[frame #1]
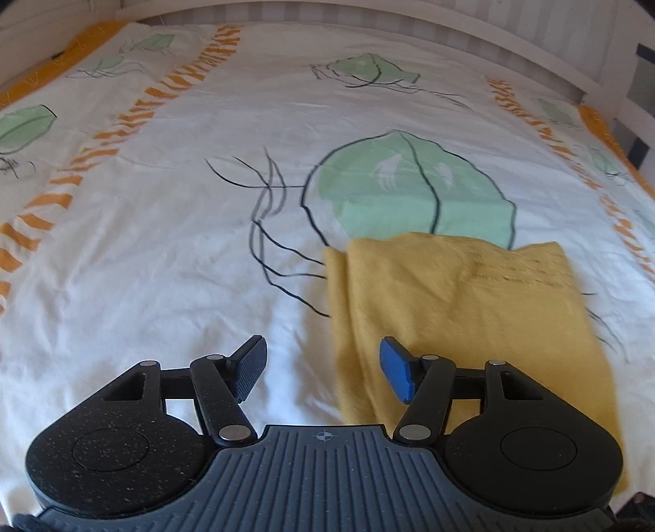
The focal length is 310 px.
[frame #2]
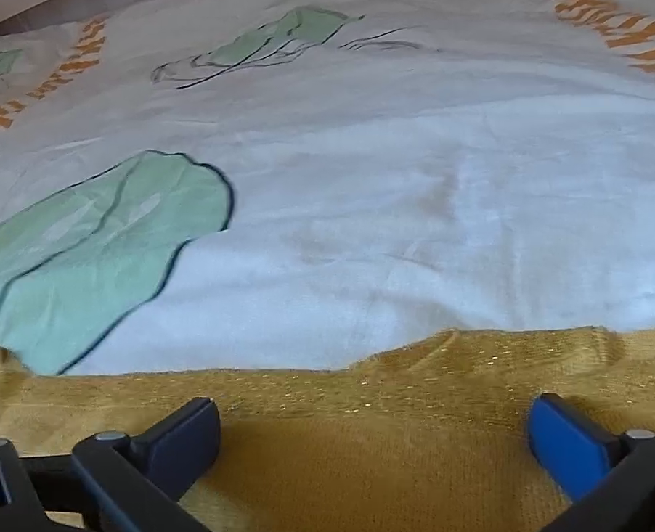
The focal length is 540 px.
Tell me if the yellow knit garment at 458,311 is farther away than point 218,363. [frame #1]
Yes
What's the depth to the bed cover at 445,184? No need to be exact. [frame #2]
0.25 m
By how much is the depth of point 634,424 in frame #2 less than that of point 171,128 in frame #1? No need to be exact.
0.23 m
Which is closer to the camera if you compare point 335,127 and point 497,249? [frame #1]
Point 497,249
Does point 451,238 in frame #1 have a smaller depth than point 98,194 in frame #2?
Yes
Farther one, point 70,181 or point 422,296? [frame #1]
Point 70,181
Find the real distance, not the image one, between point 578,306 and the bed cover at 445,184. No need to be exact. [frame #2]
0.10 m
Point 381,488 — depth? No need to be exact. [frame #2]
0.12 m
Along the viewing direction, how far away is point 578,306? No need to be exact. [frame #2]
0.16 m
